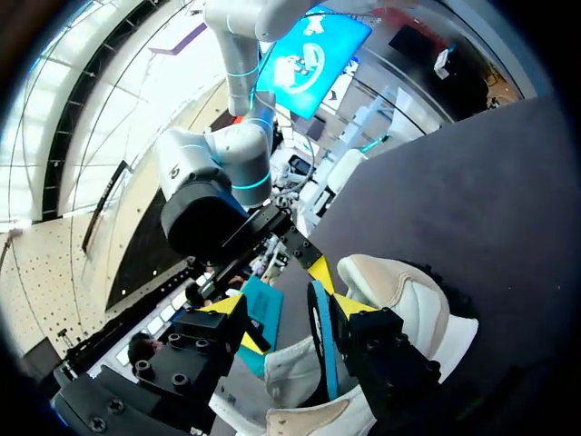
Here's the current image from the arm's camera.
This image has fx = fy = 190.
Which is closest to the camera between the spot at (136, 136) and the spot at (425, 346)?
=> the spot at (425, 346)
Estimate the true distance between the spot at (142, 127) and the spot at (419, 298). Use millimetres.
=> 6890 mm
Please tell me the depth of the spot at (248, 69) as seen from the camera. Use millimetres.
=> 392 mm
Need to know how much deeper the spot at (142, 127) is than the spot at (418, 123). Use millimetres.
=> 2851 mm
